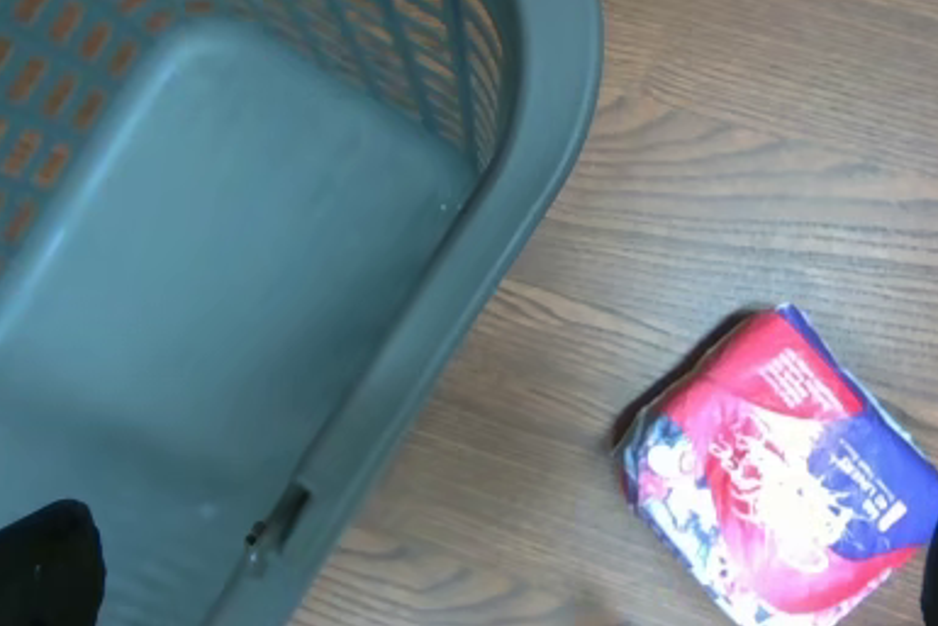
For the fingertips to be even with the grey basket at pixel (159,74), the arm must advance 38.9 cm.
Relative to the jaws, the side-to-side position of the grey basket at pixel (159,74) is 19.8 cm to the left.
